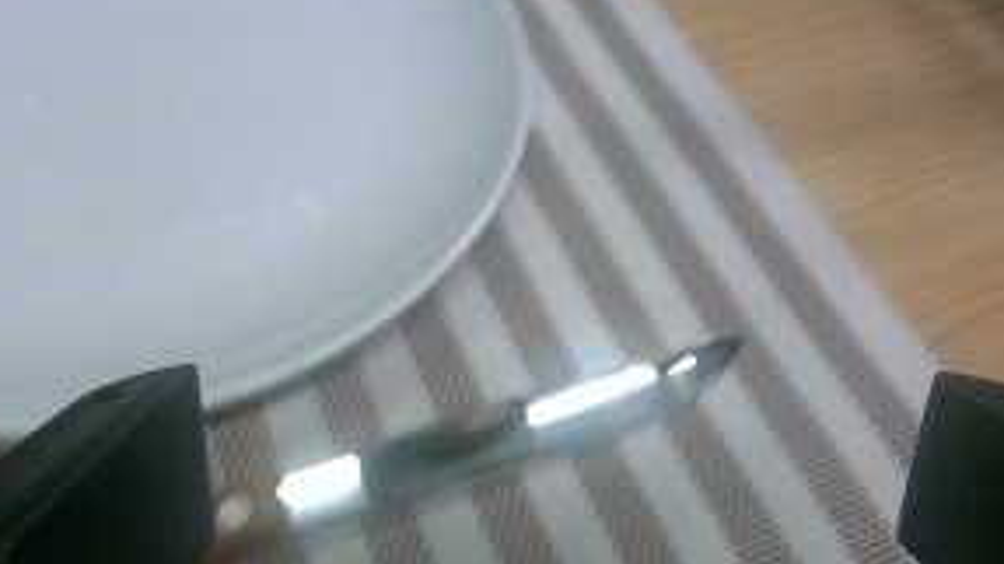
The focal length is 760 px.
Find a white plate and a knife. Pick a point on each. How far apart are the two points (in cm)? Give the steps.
White plate: at (117, 166), depth ~ 18.6 cm
Knife: at (561, 418), depth ~ 16.4 cm
Offset across the image ~ 12.3 cm
Depth offset = 18.6 - 16.4 = 2.2 cm
Distance = sqrt(offset across the image**2 + depth offset**2) = sqrt(12.3**2 + 2.2**2) = 12.5 cm
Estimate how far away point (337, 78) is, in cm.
20.6
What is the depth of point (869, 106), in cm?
22.4
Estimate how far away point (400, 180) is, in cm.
18.8
